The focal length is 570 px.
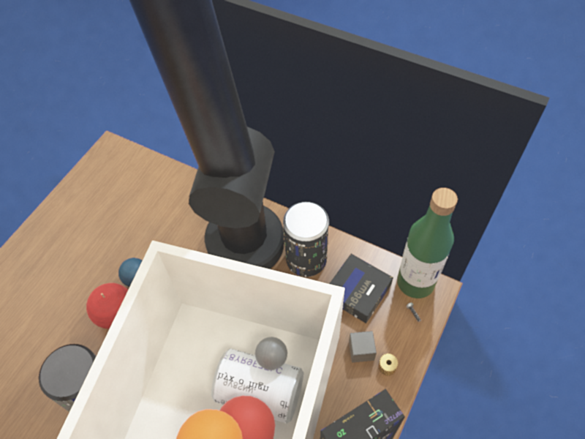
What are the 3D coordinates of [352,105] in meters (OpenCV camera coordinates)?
(0.118, -0.223, 1.125)

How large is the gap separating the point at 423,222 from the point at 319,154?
58.0 centimetres

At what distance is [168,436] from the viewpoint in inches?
30.92

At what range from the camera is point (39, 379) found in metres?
0.725

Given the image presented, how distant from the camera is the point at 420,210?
1.285 metres

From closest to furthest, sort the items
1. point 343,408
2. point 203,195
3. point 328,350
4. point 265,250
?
point 328,350 → point 203,195 → point 343,408 → point 265,250

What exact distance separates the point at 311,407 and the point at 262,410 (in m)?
0.088

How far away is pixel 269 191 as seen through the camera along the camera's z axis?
5.084 ft

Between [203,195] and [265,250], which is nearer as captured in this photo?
[203,195]

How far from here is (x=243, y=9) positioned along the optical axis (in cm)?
106.5

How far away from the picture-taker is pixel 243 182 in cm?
73.4

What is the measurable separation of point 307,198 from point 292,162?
136 mm

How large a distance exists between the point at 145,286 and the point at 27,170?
1293 millimetres

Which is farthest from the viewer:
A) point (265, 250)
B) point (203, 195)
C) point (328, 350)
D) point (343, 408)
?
point (265, 250)

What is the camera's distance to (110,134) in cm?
108.3

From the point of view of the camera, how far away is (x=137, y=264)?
883mm

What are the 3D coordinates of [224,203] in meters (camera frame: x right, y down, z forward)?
(-0.088, -0.021, 0.751)

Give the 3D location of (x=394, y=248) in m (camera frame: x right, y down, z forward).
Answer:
(0.260, 0.074, 1.467)

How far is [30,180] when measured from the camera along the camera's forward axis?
1.805 meters

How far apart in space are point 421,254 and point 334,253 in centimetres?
18.9

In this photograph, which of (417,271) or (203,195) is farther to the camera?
(417,271)

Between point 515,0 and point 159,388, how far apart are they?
6.690 ft

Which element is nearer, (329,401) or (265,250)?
(329,401)
